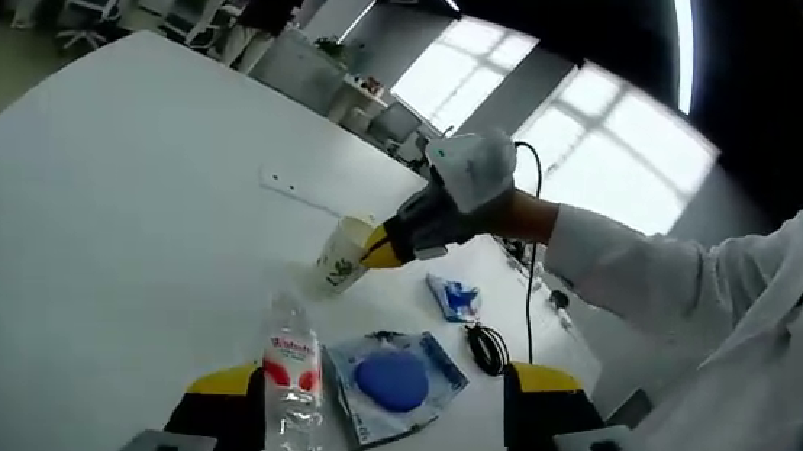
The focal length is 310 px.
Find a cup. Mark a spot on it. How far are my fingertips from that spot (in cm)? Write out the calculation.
Where the fingertips would meet: pixel (378, 352), depth ~ 12.4 cm
Cup: pixel (338, 270), depth ~ 35.9 cm
Ahead = object depth - fingertip depth = 35.9 - 12.4 = 23.5 cm
Right of the fingertips ~ -5.3 cm
Down from the fingertips ~ -0.7 cm
Straight-line distance = sqrt(ahead**2 + right**2 + down**2) = sqrt(23.5**2 + (-5.3)**2 + (-0.7)**2) = 24.1 cm
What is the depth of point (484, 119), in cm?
308.9
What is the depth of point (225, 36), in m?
1.936
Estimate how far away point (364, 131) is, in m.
3.208
